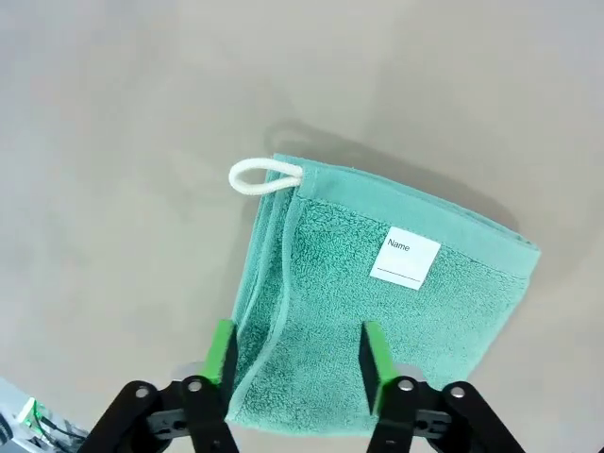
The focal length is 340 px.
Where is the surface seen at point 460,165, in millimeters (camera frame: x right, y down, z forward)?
(89, -39, 179)

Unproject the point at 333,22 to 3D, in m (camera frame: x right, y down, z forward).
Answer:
(0.016, -0.111, 0.156)

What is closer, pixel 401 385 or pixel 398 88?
pixel 401 385

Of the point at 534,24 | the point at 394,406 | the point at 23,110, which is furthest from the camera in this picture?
the point at 23,110

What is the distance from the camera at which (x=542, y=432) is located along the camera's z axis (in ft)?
0.89

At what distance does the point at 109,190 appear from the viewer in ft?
0.63

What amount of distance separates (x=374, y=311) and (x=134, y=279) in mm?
158

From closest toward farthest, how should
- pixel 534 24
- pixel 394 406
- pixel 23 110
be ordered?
pixel 394 406
pixel 534 24
pixel 23 110

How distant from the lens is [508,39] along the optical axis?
15.1 centimetres

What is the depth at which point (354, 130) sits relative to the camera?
6.92 inches

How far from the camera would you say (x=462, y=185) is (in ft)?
0.60

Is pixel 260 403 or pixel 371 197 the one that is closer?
pixel 371 197

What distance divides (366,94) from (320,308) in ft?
0.38

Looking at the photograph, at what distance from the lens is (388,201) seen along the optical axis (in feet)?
0.53

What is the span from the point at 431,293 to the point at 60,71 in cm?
26.9

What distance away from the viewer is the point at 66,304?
0.23m

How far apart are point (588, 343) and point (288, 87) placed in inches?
13.00

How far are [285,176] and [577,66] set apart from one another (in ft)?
0.67

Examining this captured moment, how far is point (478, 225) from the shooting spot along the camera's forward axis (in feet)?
0.54

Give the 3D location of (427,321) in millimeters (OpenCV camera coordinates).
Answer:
(71, 50, 182)

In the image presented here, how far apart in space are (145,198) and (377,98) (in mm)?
147

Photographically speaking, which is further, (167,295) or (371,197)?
(167,295)

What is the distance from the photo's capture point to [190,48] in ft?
0.53
